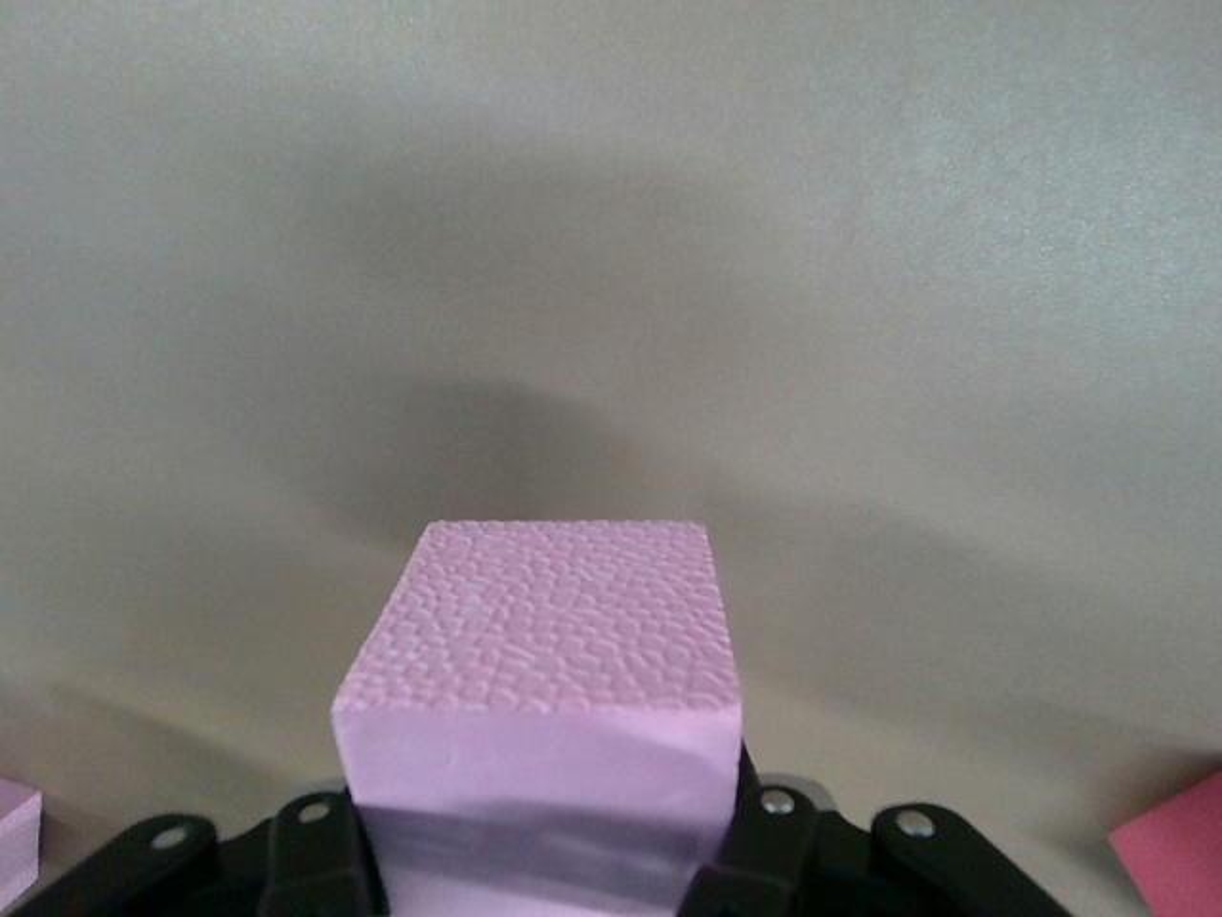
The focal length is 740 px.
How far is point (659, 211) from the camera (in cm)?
23.1
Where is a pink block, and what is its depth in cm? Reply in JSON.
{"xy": [537, 715], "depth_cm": 10.2}
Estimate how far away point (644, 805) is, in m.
0.107
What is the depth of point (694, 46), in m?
0.214
